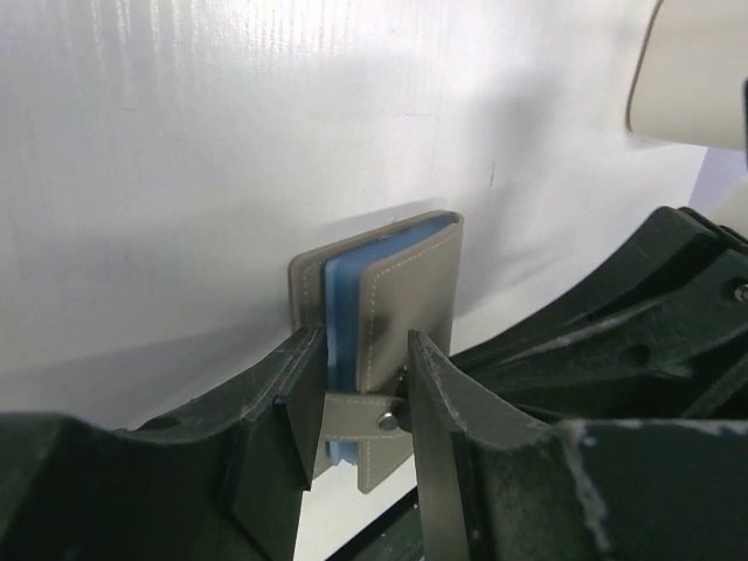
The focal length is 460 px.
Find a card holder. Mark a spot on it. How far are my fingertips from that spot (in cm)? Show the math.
Where the fingertips would meet: at (362, 332), depth ≈ 15.0 cm
Card holder: at (388, 279), depth ≈ 15.2 cm
Ahead = object depth - fingertip depth = 15.2 - 15.0 = 0.2 cm
Right of the fingertips ≈ 0.9 cm
Down from the fingertips ≈ -1.7 cm
Distance = √(ahead² + right² + down²) = √(0.2² + 0.9² + (-1.7)²) = 1.9 cm
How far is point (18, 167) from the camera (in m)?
0.091
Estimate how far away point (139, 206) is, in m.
0.110
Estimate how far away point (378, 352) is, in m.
0.161
